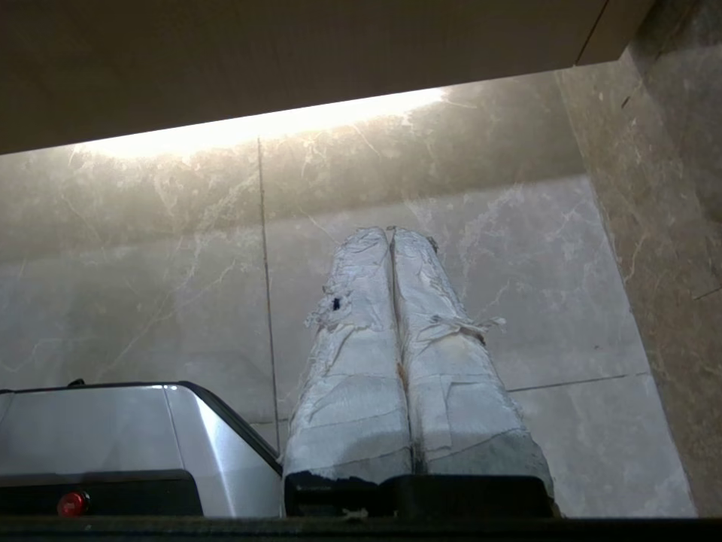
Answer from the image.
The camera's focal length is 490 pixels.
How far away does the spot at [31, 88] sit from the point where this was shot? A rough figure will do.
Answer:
about 0.54 meters
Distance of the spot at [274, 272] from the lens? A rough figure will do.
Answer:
about 0.76 meters
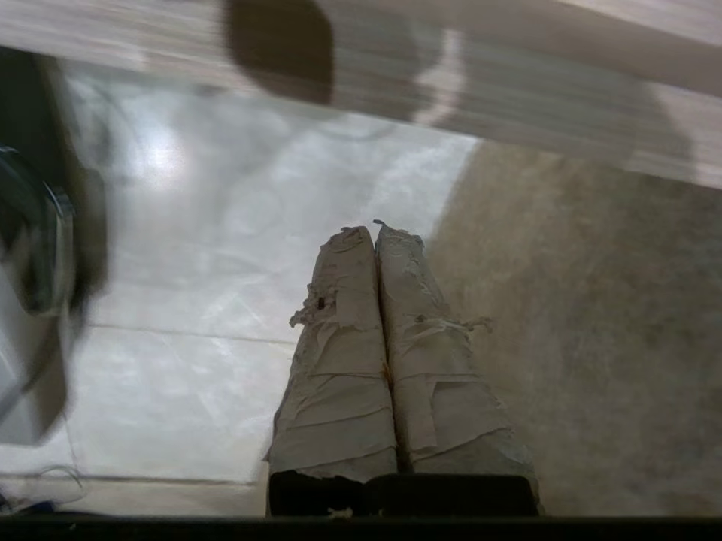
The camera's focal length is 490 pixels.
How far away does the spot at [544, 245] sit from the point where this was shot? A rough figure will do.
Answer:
about 0.48 meters
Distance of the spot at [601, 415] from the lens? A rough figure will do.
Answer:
about 0.39 meters
